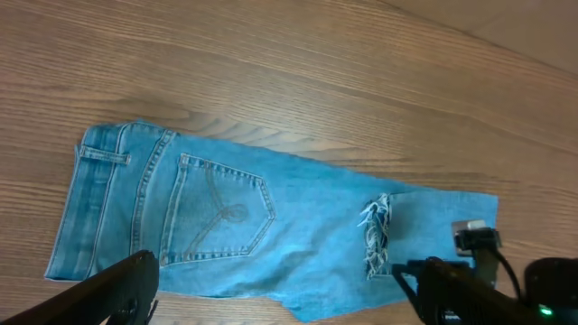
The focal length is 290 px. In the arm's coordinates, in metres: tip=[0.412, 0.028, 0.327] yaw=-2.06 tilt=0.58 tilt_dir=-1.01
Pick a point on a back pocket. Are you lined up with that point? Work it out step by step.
Back pocket: at (221, 213)
Spot straight below the gripper: (215, 194)
Offset right in the image ≈ 0.010 m
Offset up in the image ≈ -0.027 m
Image right, in the arm's axes = (cos(yaw), sin(yaw)) = (cos(-2.06), sin(-2.06)) = (-0.470, -0.883)
Image up, in the arm's axes = (-sin(yaw), cos(yaw)) = (0.883, -0.470)
Move = offset right · image right + offset up · image up = 0.010 · (-0.470, -0.883) + (-0.027) · (0.883, -0.470) = (-0.029, 0.004) m
Goal = tip + move = (0.412, 0.028) + (-0.029, 0.004) = (0.383, 0.032) m
Length of the move = √((-0.029)² + 0.004²) = 0.029 m
Lined up (within 0.02 m)? 0.029 ≥ 0.02, so no
